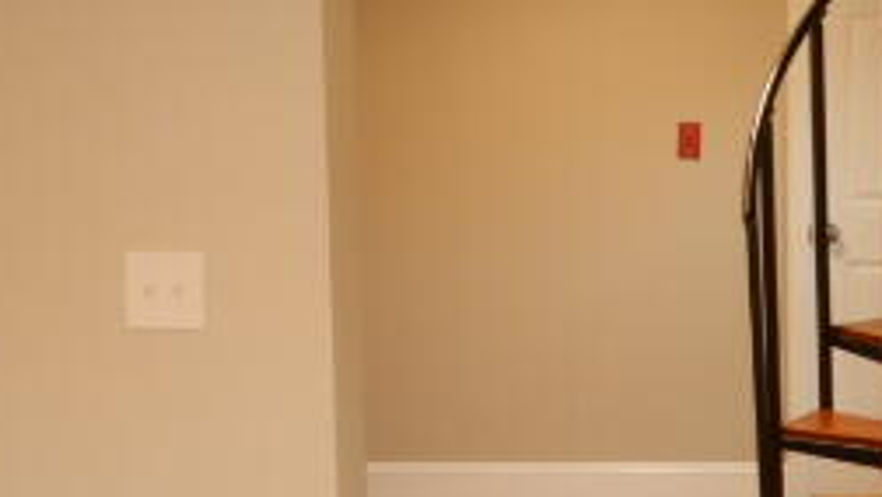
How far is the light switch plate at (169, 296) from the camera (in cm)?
247.3
